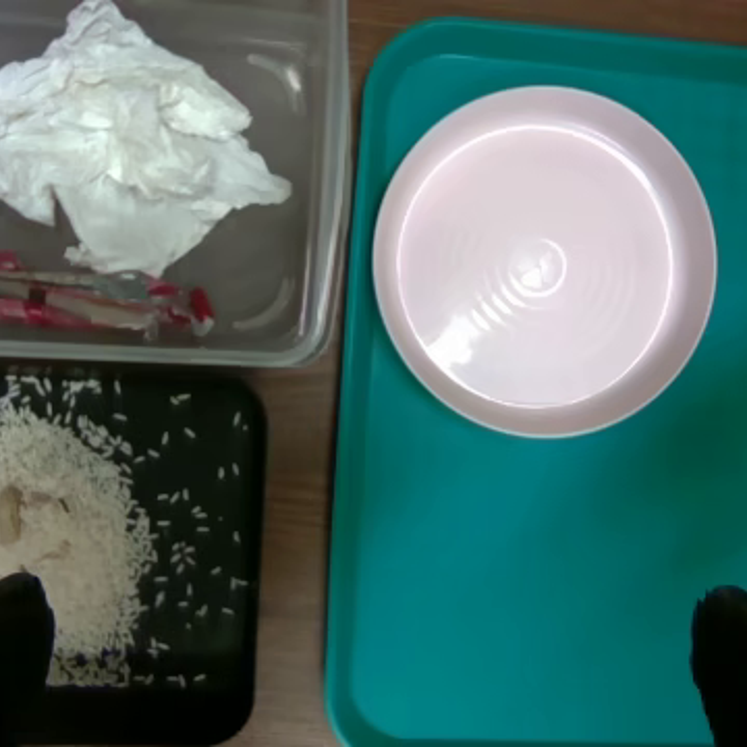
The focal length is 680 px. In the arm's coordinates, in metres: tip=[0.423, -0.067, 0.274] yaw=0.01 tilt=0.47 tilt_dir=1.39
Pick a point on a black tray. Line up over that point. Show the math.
Black tray: at (158, 712)
Going straight down, the gripper lands at: (326, 437)
Gap right in the image ~ -0.091 m
Gap up in the image ~ -0.150 m
Image right, in the arm's axes = (cos(yaw), sin(yaw)) = (cos(0.01), sin(0.01)) = (1.000, 0.010)
Image up, in the arm's axes = (-sin(yaw), cos(yaw)) = (-0.010, 1.000)
Move = gap right * image right + gap up * image up = -0.091 * (1.000, 0.010) + (-0.150) * (-0.010, 1.000) = (-0.089, -0.151) m
New position = tip + move = (0.423, -0.067) + (-0.089, -0.151) = (0.334, -0.218) m
Distance to move = sqrt((-0.089)**2 + (-0.151)**2) = 0.175 m
Already lined up (within 0.02 m)? 0.175 >= 0.02, so no
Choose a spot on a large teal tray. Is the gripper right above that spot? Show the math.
Large teal tray: at (532, 552)
Going straight down, the gripper lands at: (326, 437)
Gap right in the image ~ 0.116 m
Gap up in the image ~ -0.065 m
Image right, in the arm's axes = (cos(yaw), sin(yaw)) = (cos(0.01), sin(0.01)) = (1.000, 0.010)
Image up, in the arm's axes = (-sin(yaw), cos(yaw)) = (-0.010, 1.000)
Move = gap right * image right + gap up * image up = 0.116 * (1.000, 0.010) + (-0.065) * (-0.010, 1.000) = (0.117, -0.064) m
New position = tip + move = (0.423, -0.067) + (0.117, -0.064) = (0.540, -0.131) m
Distance to move = sqrt(0.117**2 + (-0.064)**2) = 0.133 m
Lined up (within 0.02 m)? 0.133 >= 0.02, so no
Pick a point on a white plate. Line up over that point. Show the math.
White plate: at (546, 231)
Going straight down, the gripper lands at: (326, 437)
Gap right in the image ~ 0.121 m
Gap up in the image ~ 0.117 m
Image right, in the arm's axes = (cos(yaw), sin(yaw)) = (cos(0.01), sin(0.01)) = (1.000, 0.010)
Image up, in the arm's axes = (-sin(yaw), cos(yaw)) = (-0.010, 1.000)
Move = gap right * image right + gap up * image up = 0.121 * (1.000, 0.010) + 0.117 * (-0.010, 1.000) = (0.120, 0.118) m
New position = tip + move = (0.423, -0.067) + (0.120, 0.118) = (0.543, 0.051) m
Distance to move = sqrt(0.120**2 + 0.118**2) = 0.168 m
Already lined up (within 0.02 m)? 0.168 >= 0.02, so no
